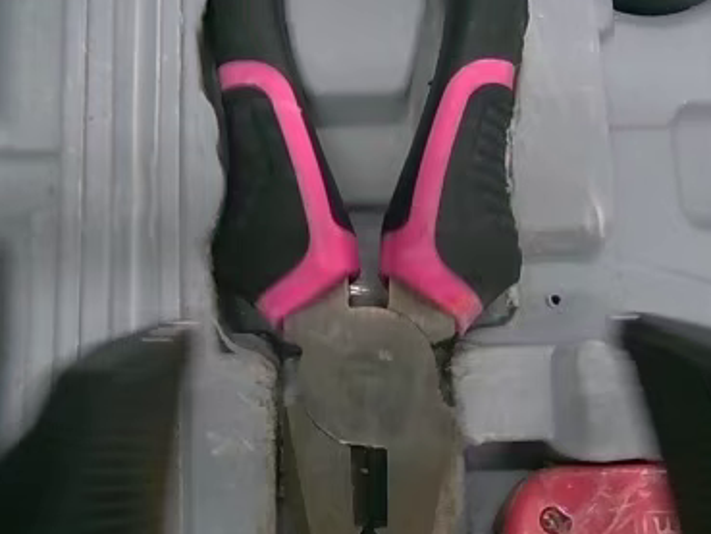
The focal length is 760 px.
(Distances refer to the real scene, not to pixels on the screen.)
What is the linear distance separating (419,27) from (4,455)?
0.336 ft

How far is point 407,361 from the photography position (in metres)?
0.12

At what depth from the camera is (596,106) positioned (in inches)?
5.39

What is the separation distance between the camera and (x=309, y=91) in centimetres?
13.5

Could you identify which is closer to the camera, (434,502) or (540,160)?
(434,502)

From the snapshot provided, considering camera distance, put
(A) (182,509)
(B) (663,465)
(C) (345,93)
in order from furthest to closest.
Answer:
1. (C) (345,93)
2. (A) (182,509)
3. (B) (663,465)

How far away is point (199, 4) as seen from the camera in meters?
0.13

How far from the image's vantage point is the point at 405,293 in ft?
0.39

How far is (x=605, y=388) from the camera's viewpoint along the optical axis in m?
0.12

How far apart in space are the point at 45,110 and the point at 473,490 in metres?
0.10

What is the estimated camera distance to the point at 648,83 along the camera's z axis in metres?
0.14

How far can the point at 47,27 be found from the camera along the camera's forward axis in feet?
0.43

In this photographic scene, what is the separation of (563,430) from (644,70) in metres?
0.07

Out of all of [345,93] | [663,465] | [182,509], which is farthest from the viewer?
[345,93]

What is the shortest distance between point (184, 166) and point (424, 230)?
1.68 inches

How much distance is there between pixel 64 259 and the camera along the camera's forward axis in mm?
119

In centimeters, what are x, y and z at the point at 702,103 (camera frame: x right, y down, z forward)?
(6.4, -3.0, 14.0)

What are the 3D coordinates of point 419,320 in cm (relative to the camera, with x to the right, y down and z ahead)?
(1.0, 0.8, 11.8)

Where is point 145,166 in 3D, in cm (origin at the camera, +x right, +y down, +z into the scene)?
(-3.5, -1.7, 12.4)

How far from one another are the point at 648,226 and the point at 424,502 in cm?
6.3

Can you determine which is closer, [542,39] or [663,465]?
[663,465]

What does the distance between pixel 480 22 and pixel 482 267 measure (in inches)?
1.65

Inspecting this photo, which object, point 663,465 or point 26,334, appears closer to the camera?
point 663,465
